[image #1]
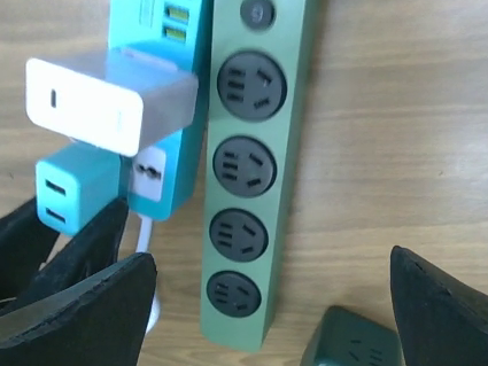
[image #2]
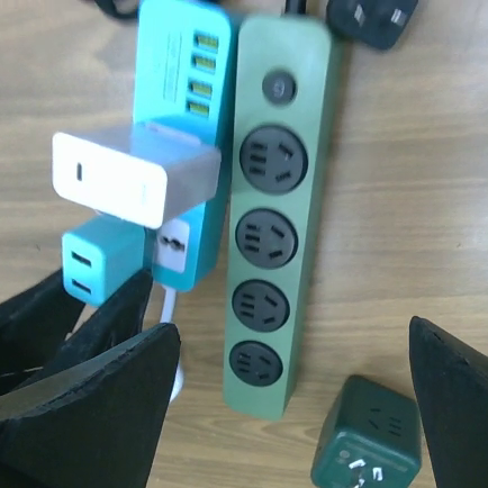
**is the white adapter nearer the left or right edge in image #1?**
left

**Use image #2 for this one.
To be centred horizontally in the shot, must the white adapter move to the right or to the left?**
right

